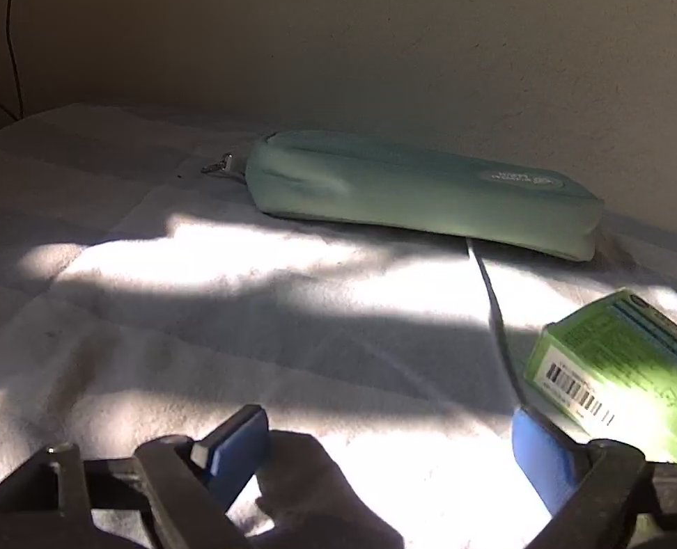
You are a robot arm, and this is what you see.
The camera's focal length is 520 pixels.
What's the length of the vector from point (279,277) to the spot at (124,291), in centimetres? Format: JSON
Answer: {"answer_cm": 6.9}
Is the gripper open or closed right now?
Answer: The gripper is open.
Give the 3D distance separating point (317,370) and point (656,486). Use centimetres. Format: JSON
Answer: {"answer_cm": 12.7}
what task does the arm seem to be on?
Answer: unclear, maybe picking up an item
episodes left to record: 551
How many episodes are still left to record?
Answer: There are 551 episodes left to record.
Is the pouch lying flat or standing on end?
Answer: lying flat
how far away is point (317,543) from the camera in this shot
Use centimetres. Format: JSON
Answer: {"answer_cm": 12.7}
